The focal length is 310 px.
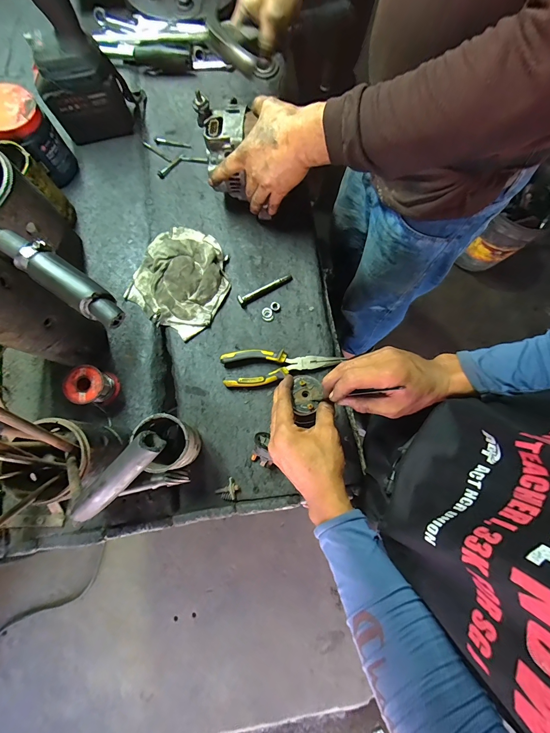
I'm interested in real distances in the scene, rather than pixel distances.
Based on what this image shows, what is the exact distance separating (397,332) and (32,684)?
193.5 centimetres

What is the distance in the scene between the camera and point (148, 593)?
120.4 centimetres

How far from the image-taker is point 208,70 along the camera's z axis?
61.8 cm

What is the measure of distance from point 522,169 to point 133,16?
2.539 ft

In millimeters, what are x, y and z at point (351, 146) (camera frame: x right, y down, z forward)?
(89, -257, 365)

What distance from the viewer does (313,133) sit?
0.387 meters

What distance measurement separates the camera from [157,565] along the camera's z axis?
48.30 inches

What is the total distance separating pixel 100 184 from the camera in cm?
56.5

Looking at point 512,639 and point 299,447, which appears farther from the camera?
point 299,447

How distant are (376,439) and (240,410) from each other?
0.214 meters

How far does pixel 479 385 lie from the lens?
34.6 centimetres

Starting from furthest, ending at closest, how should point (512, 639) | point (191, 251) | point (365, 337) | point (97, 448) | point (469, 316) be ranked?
1. point (469, 316)
2. point (365, 337)
3. point (191, 251)
4. point (97, 448)
5. point (512, 639)

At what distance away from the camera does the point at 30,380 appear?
19.18 inches

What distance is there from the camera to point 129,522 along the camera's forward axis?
0.448m

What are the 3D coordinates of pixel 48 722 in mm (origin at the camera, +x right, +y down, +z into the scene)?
(-821, 1287, 1130)

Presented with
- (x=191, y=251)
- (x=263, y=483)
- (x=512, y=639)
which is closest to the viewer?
(x=512, y=639)

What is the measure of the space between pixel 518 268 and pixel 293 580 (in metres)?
1.822

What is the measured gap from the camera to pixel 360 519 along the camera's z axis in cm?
34.3

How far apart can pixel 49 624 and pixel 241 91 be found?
1.800 metres

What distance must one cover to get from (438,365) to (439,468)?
12.3cm

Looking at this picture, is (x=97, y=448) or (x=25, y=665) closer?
(x=97, y=448)

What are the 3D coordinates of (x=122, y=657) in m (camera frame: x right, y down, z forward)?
(-0.570, 1.085, 1.165)
